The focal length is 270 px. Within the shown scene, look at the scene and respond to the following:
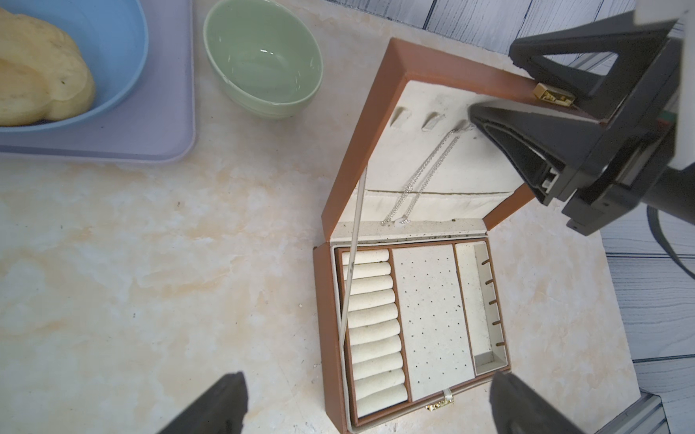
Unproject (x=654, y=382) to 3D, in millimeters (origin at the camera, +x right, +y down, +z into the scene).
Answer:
(645, 324, 509)

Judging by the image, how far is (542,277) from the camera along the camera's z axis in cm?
45.5

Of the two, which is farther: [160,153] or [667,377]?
[667,377]

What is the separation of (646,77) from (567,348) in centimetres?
50.9

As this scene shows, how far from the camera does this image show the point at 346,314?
24.1 cm

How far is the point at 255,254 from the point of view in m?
0.288

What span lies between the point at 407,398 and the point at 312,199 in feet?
0.737

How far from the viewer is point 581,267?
50.8cm

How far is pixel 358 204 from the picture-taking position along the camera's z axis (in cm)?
20.4

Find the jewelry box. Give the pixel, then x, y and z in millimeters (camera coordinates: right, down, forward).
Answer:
[362, 144], at (10, -43, 174)

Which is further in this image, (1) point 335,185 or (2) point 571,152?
(1) point 335,185

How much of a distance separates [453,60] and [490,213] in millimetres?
229

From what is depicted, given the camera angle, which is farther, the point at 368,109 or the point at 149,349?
the point at 149,349

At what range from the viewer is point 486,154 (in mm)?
209

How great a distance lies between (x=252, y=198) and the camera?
0.299 m

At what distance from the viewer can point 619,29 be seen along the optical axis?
0.427 ft

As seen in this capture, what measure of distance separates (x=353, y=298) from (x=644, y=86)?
22.5 centimetres

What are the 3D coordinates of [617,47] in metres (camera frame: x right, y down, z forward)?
(0.139, -0.082, 0.134)
